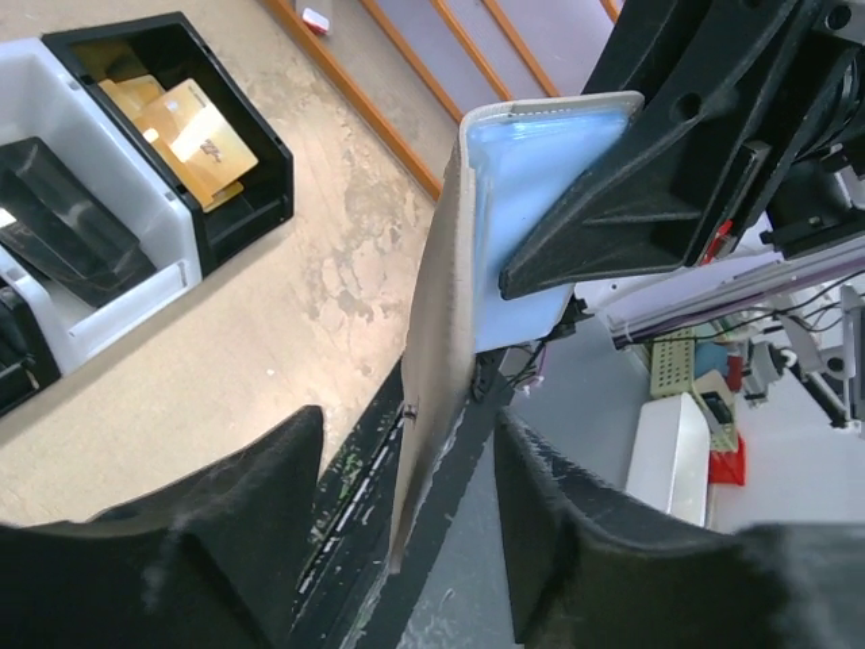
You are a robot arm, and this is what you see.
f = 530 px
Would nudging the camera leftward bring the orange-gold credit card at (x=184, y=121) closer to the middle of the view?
yes
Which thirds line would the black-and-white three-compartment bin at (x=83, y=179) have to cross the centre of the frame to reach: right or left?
right
